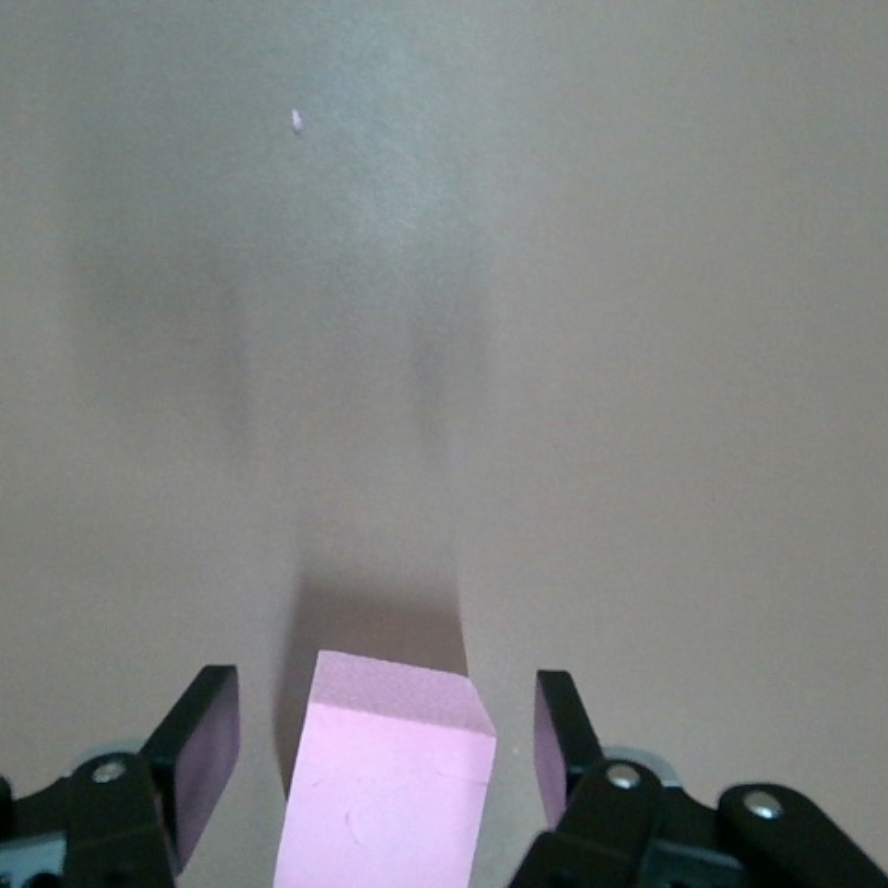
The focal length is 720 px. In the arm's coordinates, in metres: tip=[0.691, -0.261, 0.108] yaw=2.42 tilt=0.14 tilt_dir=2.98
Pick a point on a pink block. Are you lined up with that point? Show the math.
Pink block: at (398, 739)
Where the gripper would land: (370, 608)
Gap right in the image ~ 0.006 m
Gap up in the image ~ -0.027 m
Image right, in the arm's axes = (cos(yaw), sin(yaw)) = (cos(2.42), sin(2.42)) = (-0.751, 0.661)
Image up, in the arm's axes = (-sin(yaw), cos(yaw)) = (-0.661, -0.751)
Move = gap right * image right + gap up * image up = 0.006 * (-0.751, 0.661) + (-0.027) * (-0.661, -0.751) = (0.013, 0.024) m
Goal = tip + move = (0.691, -0.261) + (0.013, 0.024) = (0.704, -0.237) m
Length of the move = sqrt(0.013**2 + 0.024**2) = 0.027 m
Lined up (within 0.02 m)? 0.027 >= 0.02, so no
